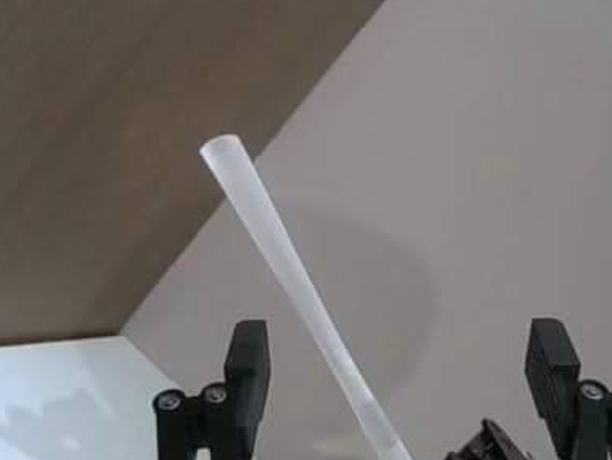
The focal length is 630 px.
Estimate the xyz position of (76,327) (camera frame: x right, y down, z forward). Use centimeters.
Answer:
(-21.5, 9.1, 62.7)

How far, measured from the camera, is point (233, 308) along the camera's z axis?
67.3 cm

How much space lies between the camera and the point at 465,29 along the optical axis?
2.062 ft

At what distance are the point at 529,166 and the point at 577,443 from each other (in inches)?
19.86

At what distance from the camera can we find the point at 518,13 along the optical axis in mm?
614

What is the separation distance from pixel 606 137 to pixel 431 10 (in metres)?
0.220

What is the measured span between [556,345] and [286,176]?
0.526 m

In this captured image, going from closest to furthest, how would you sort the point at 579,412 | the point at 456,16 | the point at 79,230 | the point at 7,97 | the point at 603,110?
the point at 579,412 → the point at 7,97 → the point at 79,230 → the point at 603,110 → the point at 456,16

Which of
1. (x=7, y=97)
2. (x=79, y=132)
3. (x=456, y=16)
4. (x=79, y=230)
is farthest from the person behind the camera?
(x=456, y=16)

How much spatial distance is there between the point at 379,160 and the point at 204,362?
0.912 feet

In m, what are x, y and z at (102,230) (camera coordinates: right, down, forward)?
(-0.166, 0.000, 0.540)

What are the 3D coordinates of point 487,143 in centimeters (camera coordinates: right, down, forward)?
(18.1, -8.6, 61.5)

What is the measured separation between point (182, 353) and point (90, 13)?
1.322 feet

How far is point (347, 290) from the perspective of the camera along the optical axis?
0.645m

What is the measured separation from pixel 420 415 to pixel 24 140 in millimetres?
428

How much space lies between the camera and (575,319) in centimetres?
58.2

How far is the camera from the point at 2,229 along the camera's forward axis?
442mm

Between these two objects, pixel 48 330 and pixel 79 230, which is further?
pixel 48 330

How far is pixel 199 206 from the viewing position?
2.125 feet

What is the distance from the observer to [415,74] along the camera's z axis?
639 millimetres

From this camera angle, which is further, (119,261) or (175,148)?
(119,261)

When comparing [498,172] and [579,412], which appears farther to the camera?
[498,172]

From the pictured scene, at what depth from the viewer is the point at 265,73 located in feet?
1.866
